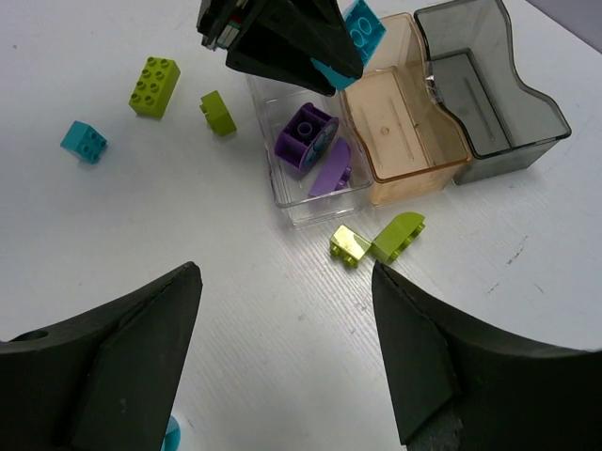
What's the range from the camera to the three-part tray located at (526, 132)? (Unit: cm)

I'd say 34.4 centimeters.

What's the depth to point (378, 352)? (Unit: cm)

I'd estimate 31.6 centimeters.

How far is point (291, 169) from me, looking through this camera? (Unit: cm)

It's 37.4 centimeters away.

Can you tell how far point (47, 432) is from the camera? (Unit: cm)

It's roughly 6.5 centimeters from the lens.

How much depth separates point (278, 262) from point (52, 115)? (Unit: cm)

7.7 centimeters farther.

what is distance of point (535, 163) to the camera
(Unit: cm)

Close to 35.3 centimeters.

